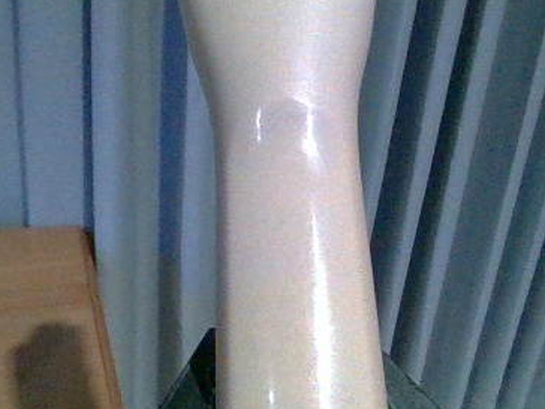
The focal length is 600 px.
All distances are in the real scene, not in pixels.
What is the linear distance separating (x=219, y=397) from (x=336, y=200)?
31 millimetres

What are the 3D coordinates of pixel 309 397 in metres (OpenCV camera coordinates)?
(0.004, 0.024, 0.073)

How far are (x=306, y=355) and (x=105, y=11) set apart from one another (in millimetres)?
637

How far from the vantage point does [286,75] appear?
9.1cm

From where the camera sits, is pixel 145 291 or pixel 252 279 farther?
pixel 145 291

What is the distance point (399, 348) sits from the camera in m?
1.10

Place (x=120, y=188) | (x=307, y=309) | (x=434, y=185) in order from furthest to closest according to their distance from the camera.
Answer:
(x=434, y=185), (x=120, y=188), (x=307, y=309)

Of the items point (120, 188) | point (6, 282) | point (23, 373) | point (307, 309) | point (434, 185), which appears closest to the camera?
point (307, 309)

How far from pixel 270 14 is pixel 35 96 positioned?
64.6cm

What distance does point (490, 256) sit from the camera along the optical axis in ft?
3.39

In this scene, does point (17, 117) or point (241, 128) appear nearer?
point (241, 128)

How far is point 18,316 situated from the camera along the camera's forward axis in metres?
0.55

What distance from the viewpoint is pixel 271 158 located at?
0.09 meters

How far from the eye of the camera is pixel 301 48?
3.66 inches

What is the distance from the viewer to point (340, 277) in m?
0.08

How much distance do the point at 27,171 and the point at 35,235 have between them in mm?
79

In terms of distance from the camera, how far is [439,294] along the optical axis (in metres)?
1.11

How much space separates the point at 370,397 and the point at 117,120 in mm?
662

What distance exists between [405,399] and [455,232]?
3.316ft

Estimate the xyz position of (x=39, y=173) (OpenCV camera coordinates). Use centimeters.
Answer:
(-28.3, -3.8, 70.7)

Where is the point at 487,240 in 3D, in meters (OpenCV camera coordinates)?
(0.360, 0.061, 1.025)

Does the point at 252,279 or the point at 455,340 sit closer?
the point at 252,279

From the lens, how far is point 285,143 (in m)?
0.09
